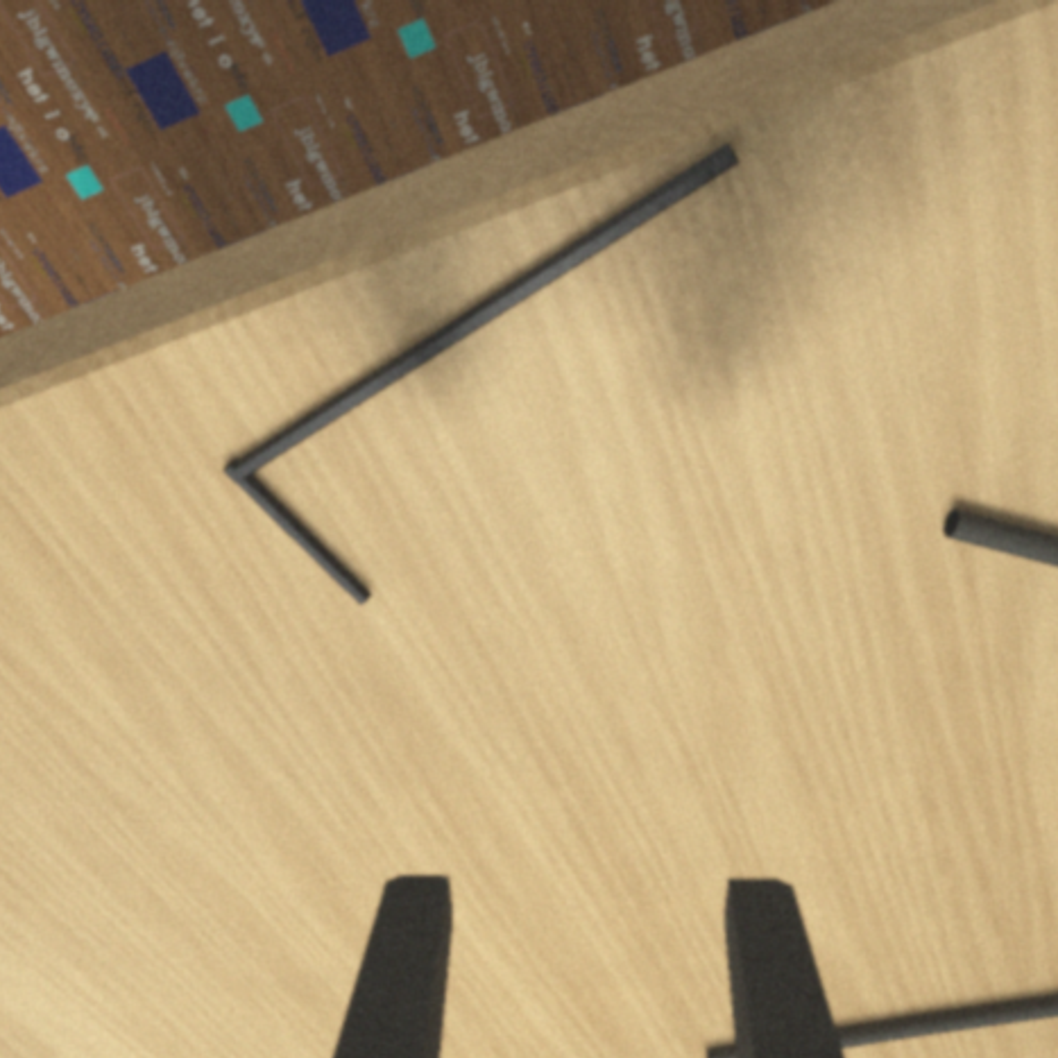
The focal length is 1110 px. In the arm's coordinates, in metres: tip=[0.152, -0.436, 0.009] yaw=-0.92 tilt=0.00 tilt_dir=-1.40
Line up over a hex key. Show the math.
Hex key: pixel (447, 340)
Spot straight below the gripper: (586, 512)
Error right in the picture ≈ -0.019 m
Error up in the picture ≈ 0.031 m
Picture right, in the arm's axes = (cos(yaw), sin(yaw)) = (cos(-0.92), sin(-0.92)) = (0.606, -0.796)
Picture up, in the arm's axes = (-sin(yaw), cos(yaw)) = (0.796, 0.606)
Move = error right × picture right + error up × picture up = -0.019 × (0.606, -0.796) + 0.031 × (0.796, 0.606) = (0.013, 0.034) m
New position = tip + move = (0.152, -0.436) + (0.013, 0.034) = (0.165, -0.402) m
Length of the move = √(0.013² + 0.034²) = 0.036 m
Lined up to begin with (within 0.02 m)? 0.036 ≥ 0.02, so no
